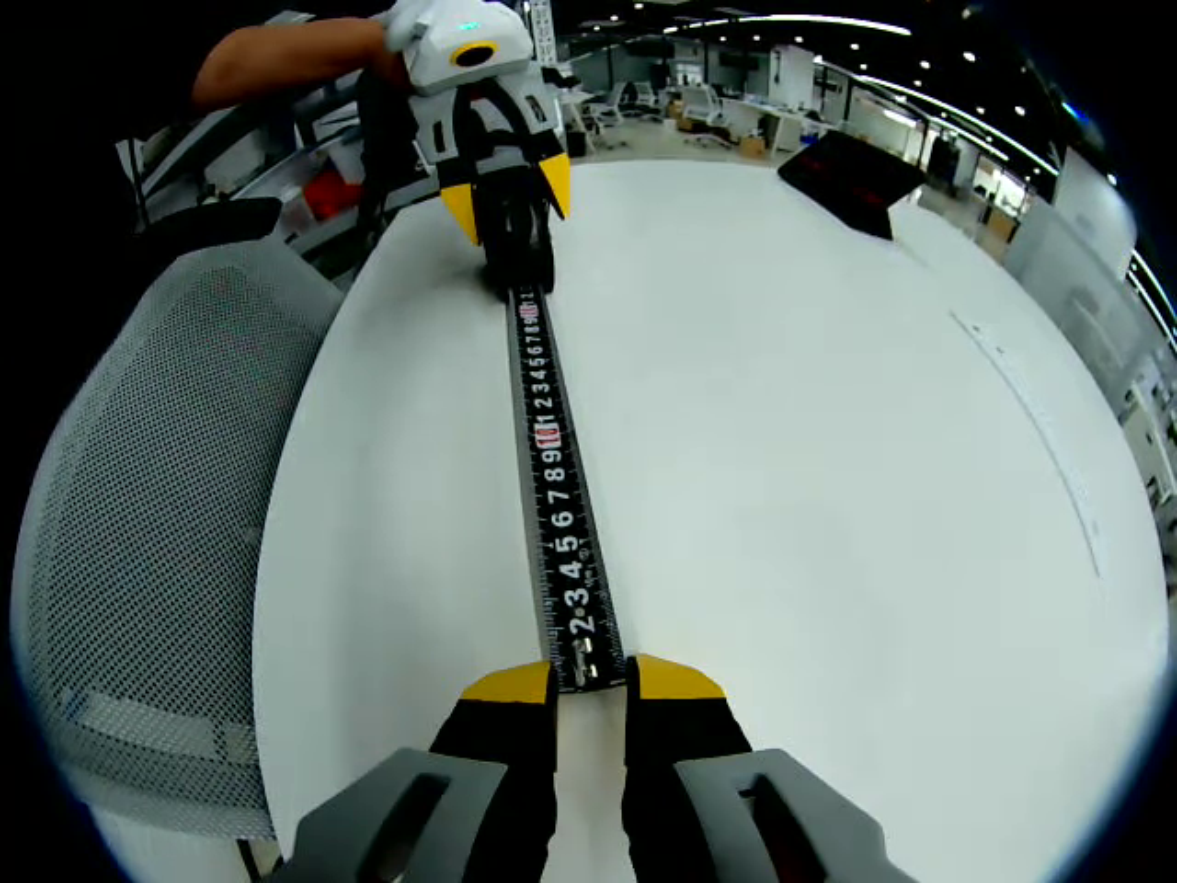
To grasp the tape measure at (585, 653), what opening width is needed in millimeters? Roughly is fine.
Roughly 26 millimetres.
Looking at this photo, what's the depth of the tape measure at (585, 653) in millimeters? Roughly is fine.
Roughly 118 millimetres.
